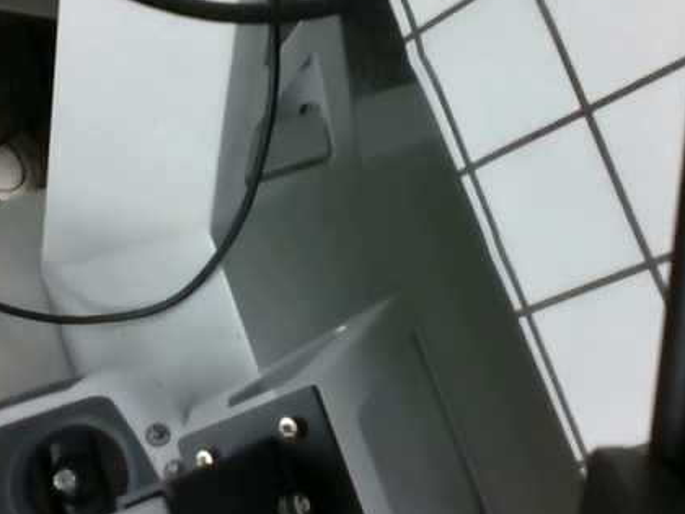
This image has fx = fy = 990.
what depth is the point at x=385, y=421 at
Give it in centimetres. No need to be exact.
Roughly 38 cm from the viewpoint.
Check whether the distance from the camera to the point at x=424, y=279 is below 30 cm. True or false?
False
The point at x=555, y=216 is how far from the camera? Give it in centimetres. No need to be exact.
It's about 27 cm away.
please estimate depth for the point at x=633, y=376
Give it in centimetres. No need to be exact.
It's roughly 27 cm from the lens.
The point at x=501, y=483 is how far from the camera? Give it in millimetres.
The depth is 510 mm.
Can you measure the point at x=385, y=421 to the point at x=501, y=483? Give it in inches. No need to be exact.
Looks like 6 in.
